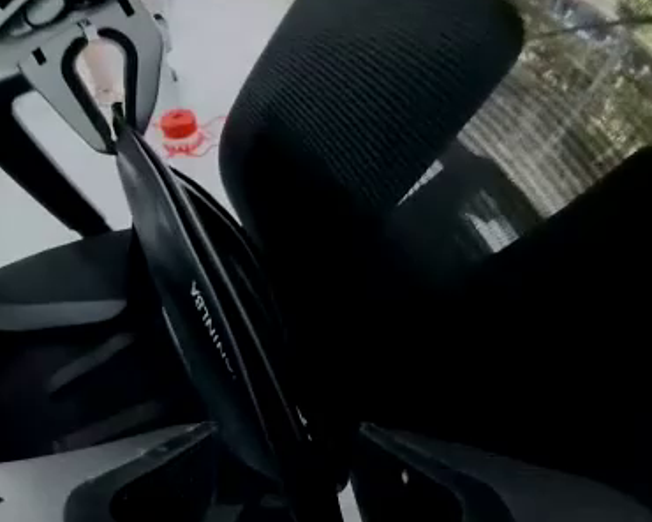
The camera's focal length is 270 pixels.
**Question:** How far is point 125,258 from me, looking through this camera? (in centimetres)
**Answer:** 28.5 cm

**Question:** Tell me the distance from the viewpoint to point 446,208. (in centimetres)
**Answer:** 12.4 cm

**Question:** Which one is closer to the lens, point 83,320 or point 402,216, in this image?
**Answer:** Point 402,216

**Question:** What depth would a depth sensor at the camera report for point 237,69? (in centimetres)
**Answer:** 67.3 cm

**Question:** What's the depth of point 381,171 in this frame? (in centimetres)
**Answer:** 14.4 cm

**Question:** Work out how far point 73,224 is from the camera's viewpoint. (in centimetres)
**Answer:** 27.3 cm

